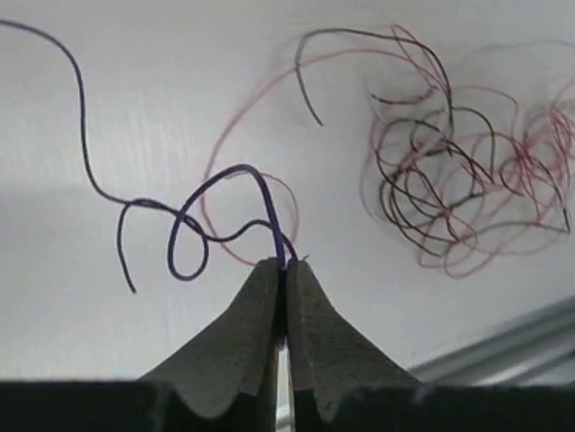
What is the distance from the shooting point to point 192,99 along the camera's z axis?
37.2 centimetres

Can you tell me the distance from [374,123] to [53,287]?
0.241m

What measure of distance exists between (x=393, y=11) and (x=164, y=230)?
22.8 cm

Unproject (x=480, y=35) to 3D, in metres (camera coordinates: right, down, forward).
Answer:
(0.151, -0.143, 0.480)

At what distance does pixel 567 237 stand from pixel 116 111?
412mm

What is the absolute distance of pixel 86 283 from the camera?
1.153ft

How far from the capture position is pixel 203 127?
0.377m

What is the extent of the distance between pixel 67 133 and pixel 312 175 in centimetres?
16.1

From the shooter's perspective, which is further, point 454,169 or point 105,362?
point 454,169

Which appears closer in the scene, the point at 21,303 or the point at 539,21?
the point at 21,303

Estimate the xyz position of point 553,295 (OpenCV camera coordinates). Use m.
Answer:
(0.237, 0.072, 0.548)

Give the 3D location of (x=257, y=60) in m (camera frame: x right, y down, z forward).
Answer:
(-0.021, -0.100, 0.391)

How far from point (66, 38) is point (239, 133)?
0.116 meters

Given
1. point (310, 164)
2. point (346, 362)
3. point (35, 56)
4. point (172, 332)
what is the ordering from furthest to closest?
1. point (310, 164)
2. point (172, 332)
3. point (35, 56)
4. point (346, 362)

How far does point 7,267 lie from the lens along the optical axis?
1.083 feet

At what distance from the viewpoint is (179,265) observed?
0.377 m

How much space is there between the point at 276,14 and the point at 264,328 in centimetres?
33.2

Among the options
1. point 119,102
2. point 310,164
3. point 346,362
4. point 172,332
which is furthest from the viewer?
point 310,164

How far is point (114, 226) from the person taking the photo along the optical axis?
1.168ft

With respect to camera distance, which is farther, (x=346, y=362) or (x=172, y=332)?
(x=172, y=332)

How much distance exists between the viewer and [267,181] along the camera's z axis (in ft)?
1.307

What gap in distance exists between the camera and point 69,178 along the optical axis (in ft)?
1.122

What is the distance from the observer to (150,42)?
357mm
